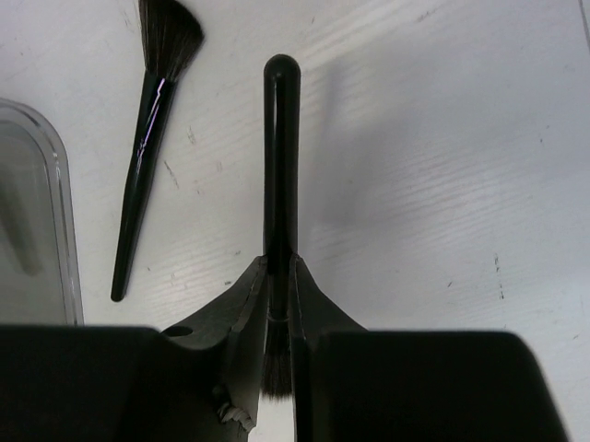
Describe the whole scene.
A dark two-fingered gripper is seen from above over a scuffed, whitish surface, with a glossy black-handled brush between its fingers. Another black brush with dark bristles lies to the left, and part of a clear container with a rounded corner shows at the left edge.
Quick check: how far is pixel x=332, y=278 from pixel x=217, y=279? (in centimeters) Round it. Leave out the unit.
7
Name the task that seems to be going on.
Picking up or moving makeup brushes
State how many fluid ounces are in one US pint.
One US pint contains 16 US fluid ounces.
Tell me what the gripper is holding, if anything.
The gripper is holding a black-handled brush with its dark bristles pointing toward the bottom of the photo.
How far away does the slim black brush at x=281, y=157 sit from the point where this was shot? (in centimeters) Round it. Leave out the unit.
13
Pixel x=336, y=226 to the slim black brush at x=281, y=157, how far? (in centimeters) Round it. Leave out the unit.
7
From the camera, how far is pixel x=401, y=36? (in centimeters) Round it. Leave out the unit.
15
